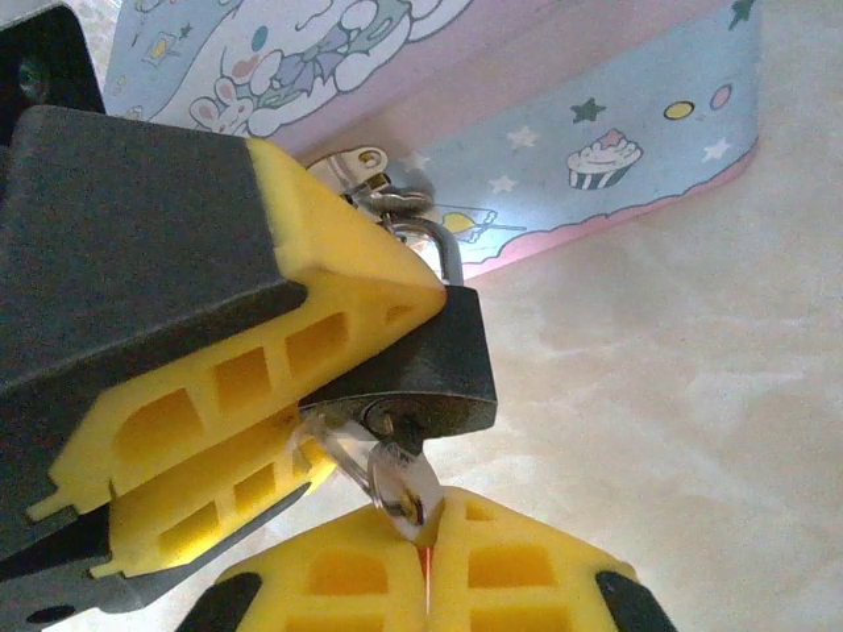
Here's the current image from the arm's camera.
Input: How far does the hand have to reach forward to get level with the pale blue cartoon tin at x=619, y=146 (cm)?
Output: 4.9 cm
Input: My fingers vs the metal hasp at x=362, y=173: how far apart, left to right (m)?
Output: left: 0.013 m
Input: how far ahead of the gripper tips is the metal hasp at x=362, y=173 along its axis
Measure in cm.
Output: 4.3 cm
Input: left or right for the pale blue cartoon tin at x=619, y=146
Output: right
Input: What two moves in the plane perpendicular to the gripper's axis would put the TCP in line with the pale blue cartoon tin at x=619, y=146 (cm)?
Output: right: 4.3 cm and up: 5.8 cm
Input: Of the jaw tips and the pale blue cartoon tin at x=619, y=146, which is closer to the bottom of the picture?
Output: the jaw tips
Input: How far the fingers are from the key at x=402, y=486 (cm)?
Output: 1.7 cm
